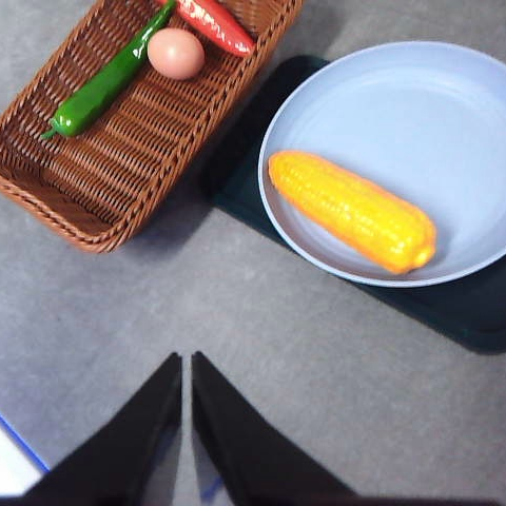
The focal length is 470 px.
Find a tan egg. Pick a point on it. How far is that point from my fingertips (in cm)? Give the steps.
Where the fingertips would meet: pixel (188, 365), depth ≈ 12.3 cm
Tan egg: pixel (176, 54), depth ≈ 43.1 cm
Forward = object depth - fingertip depth = 43.1 - 12.3 = 30.8 cm
Right of the fingertips ≈ -0.8 cm
Down from the fingertips ≈ -20.8 cm
Total distance = √(forward² + right² + down²) = √(30.8² + (-0.8)² + (-20.8)²) = 37.2 cm
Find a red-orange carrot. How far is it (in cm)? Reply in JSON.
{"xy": [215, 23], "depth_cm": 44.0}
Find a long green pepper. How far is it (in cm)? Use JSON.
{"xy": [104, 86], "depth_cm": 45.8}
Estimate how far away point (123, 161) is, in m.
0.447
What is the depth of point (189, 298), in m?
0.390
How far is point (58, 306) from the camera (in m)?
0.427
